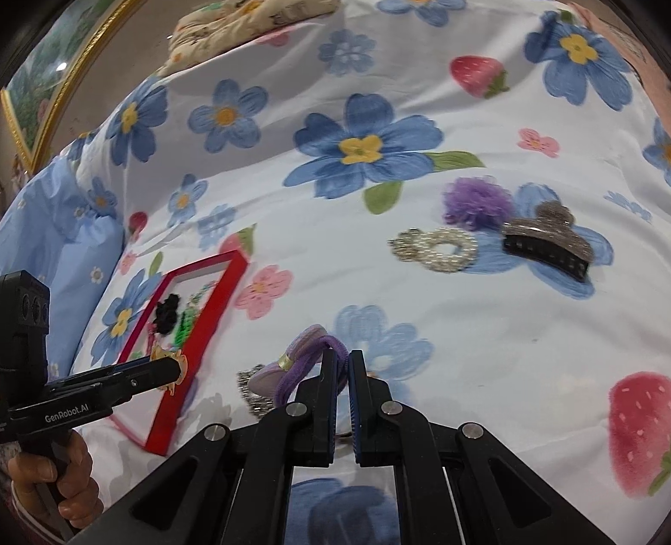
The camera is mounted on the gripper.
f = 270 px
[request] Depth to point 168,341, please.
[reply] Roughly 32.9 cm
[request] Find the distance between point 249,244 and the camera.
[reply] Roughly 38.6 cm
[request] So how far away from us is point 159,449 in this picture?
[reply] Roughly 17.9 cm
